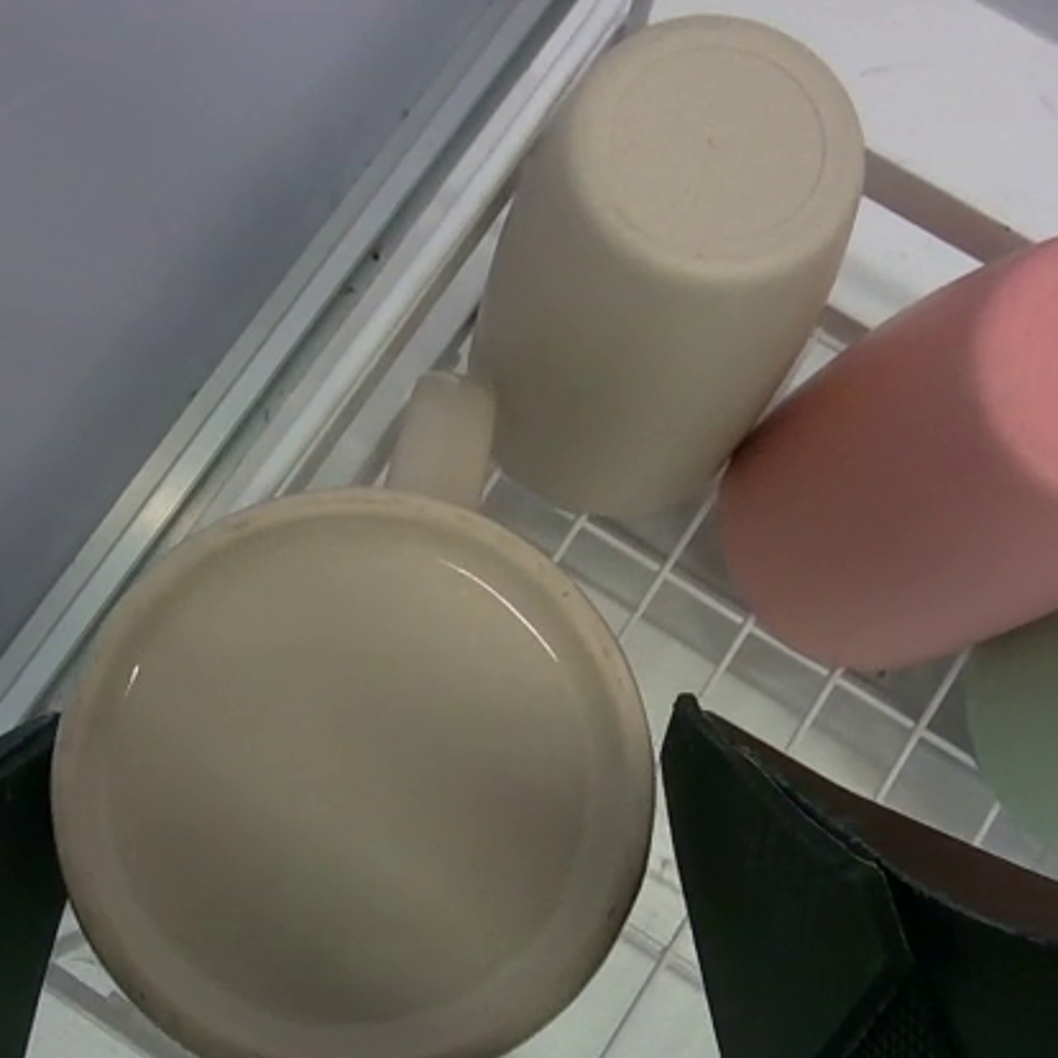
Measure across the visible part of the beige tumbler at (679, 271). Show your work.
True size ~ 6.2 cm
Edge pixels: (509, 209), (816, 321)
Size in the image = sqrt((816 - 509)**2 + (321 - 209)**2) = 327 px
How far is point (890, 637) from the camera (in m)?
0.229
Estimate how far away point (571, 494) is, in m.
0.256
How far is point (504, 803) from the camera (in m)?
0.118
